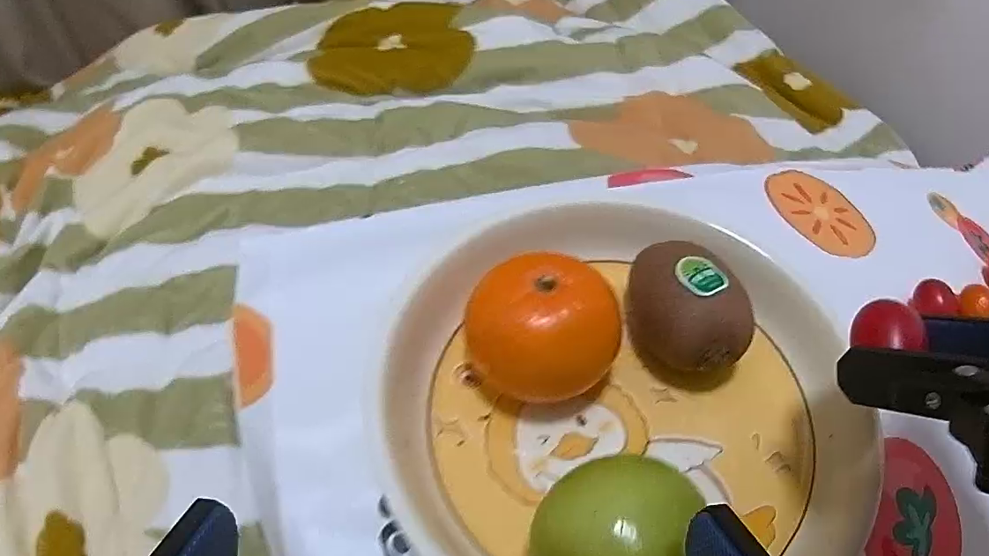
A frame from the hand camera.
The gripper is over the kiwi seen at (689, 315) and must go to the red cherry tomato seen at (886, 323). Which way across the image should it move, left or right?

right

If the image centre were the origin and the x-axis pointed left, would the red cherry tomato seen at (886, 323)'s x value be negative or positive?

negative

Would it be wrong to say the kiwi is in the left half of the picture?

yes

